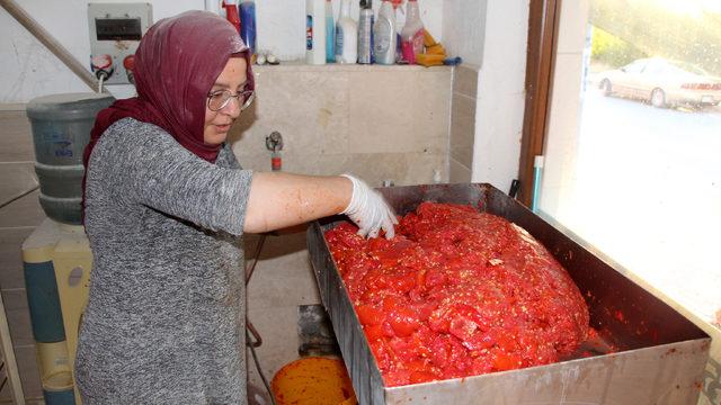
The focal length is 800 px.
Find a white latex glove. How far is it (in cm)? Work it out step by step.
Position in the image: (370, 210)
Opposite edges: (344, 174), (389, 237)
Apparent size = √((389 - 344)² + (237 - 174)²) = 77 px
Actual size ≈ 17.8 cm
Distance from the camera = focal length × actual size / apparent size = 800 × 17.8 / 77 = 184.9 cm
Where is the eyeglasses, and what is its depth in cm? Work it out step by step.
Position in the image: (225, 97)
Opposite edges: (207, 101), (255, 97)
Apparent size = √((255 - 207)² + (101 - 97)²) = 48 px
Actual size ≈ 9.9 cm
Distance from the camera = focal length × actual size / apparent size = 800 × 9.9 / 48 = 165.0 cm
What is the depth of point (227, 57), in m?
1.61
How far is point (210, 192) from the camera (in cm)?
139.8
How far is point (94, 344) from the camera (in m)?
1.72
